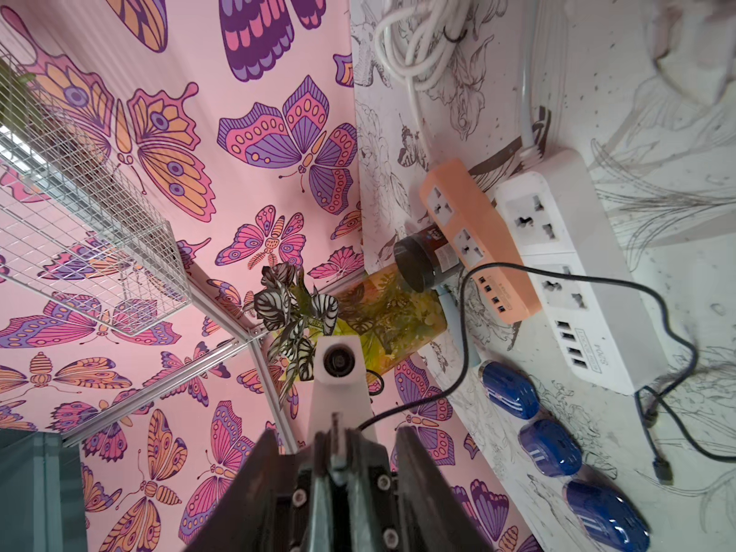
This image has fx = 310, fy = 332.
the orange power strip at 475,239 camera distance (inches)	12.0
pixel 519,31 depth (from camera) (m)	0.209
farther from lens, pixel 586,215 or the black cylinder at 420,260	black cylinder at 420,260
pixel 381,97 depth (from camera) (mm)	393
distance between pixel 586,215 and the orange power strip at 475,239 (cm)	9.8
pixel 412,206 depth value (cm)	45.3
